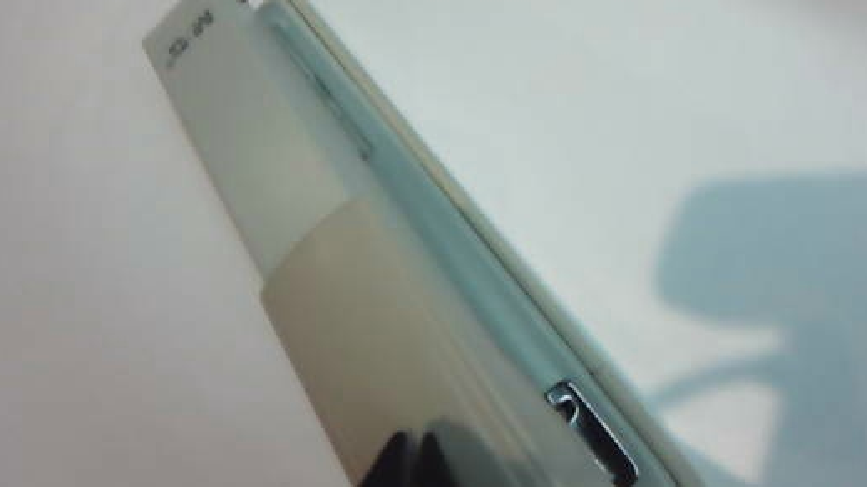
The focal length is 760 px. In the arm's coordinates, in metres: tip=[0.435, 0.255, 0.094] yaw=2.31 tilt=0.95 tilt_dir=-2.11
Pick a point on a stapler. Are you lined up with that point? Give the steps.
Stapler: pixel (427, 328)
Spot straight below the gripper: (439, 453)
Error right in the image ≈ -0.004 m
Error up in the image ≈ 0.017 m
Image right, in the arm's axes = (cos(yaw), sin(yaw)) = (cos(2.31), sin(2.31)) = (-0.674, 0.739)
Image up, in the arm's axes = (-sin(yaw), cos(yaw)) = (-0.739, -0.674)
Move = error right · image right + error up · image up = -0.004 · (-0.674, 0.739) + 0.017 · (-0.739, -0.674) = (-0.010, -0.014) m
Target = tip + move = (0.435, 0.255) + (-0.010, -0.014) = (0.425, 0.241) m
Distance to move = √((-0.010)² + (-0.014)²) = 0.017 m
Lined up (within 0.02 m)? 0.017 < 0.02, so yes
